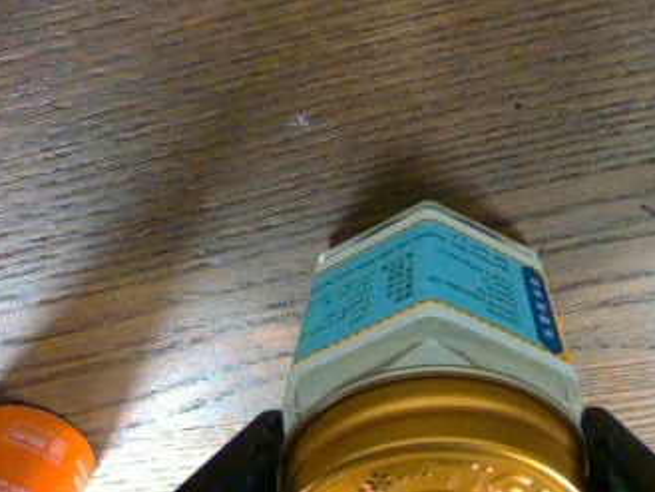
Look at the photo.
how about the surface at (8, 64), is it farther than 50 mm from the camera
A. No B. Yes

B

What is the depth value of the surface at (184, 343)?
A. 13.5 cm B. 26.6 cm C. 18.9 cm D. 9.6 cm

A

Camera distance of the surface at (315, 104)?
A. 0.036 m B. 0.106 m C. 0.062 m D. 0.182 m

B

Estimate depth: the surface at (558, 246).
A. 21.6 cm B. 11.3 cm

B

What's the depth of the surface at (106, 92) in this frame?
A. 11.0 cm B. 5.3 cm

A

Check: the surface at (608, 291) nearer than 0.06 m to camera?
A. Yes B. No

B

